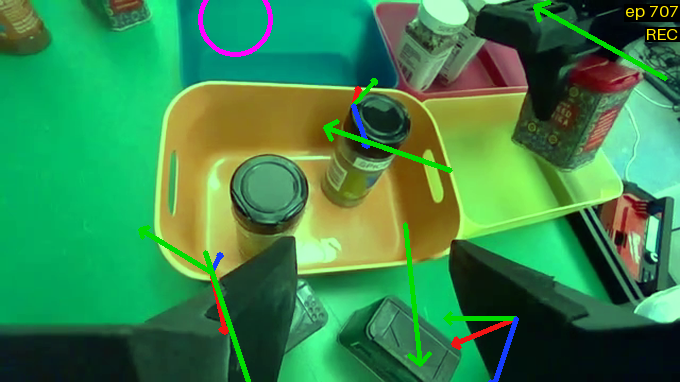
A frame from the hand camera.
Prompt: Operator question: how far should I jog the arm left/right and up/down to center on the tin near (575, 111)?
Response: That's 6.9 inches right and 0.8 inches up.

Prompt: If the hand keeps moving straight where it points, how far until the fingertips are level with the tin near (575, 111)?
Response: The tin near (575, 111): 7.3 inches.

